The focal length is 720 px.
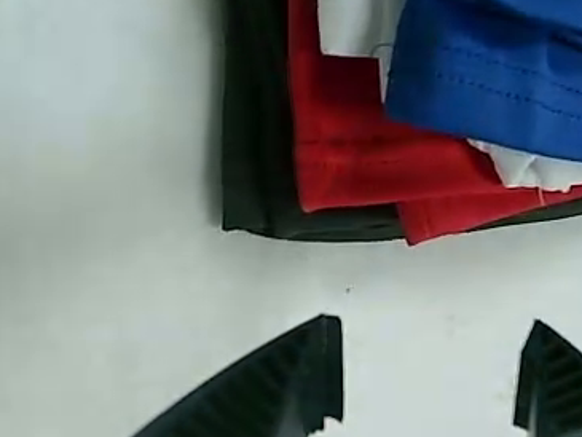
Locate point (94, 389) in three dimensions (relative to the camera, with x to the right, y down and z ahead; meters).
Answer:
(-0.049, 0.043, 0.187)

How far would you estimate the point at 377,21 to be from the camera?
16.7cm

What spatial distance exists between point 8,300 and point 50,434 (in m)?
0.034

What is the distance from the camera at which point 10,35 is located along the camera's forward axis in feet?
0.635

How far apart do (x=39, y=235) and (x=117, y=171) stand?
2.5cm

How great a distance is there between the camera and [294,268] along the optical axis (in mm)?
207

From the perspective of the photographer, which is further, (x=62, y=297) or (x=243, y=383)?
(x=62, y=297)

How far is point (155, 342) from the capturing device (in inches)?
7.60

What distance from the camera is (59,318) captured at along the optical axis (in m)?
0.187

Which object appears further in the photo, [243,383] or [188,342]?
[188,342]

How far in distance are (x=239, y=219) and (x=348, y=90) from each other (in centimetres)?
4.6

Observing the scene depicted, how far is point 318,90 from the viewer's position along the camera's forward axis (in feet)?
0.592

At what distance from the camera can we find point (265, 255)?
0.205 meters

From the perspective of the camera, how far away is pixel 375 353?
0.212m

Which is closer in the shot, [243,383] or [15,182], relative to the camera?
[243,383]

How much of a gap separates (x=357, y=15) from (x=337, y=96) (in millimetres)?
21

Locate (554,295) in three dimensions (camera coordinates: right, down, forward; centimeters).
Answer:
(8.9, 2.6, 23.4)

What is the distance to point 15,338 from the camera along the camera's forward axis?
18.4 centimetres

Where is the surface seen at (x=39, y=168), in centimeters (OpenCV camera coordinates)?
(-6.3, -1.2, 19.1)

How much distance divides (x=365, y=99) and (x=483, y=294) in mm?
83

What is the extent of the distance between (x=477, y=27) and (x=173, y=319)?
0.107 meters
